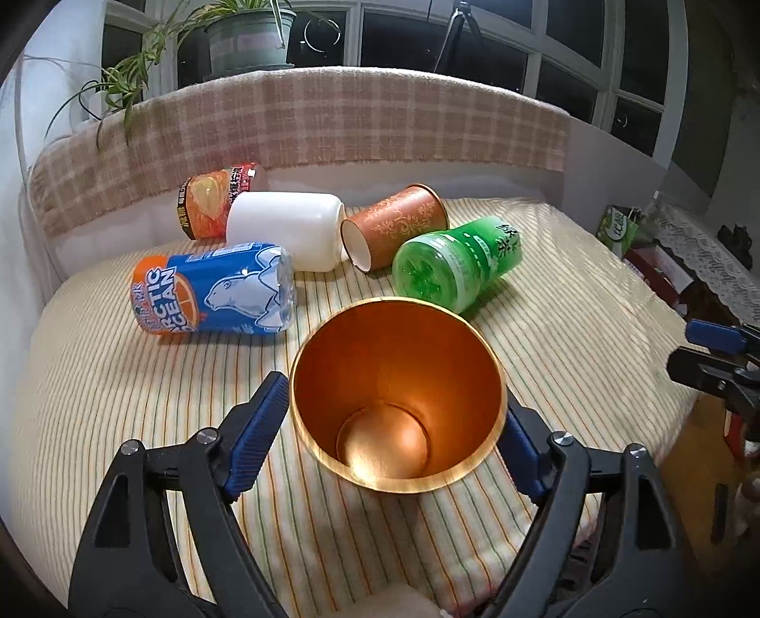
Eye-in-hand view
Question: Explaining to a person looking back at the camera: is the green bottle @ (444, 269) on their right or left relative to the white cup?
Answer: left

Question: To wedge a folded napkin into the gap between the white cup and the green bottle @ (444, 269), which side of the white cup should it go against, from the camera's view: left or right?
Answer: right

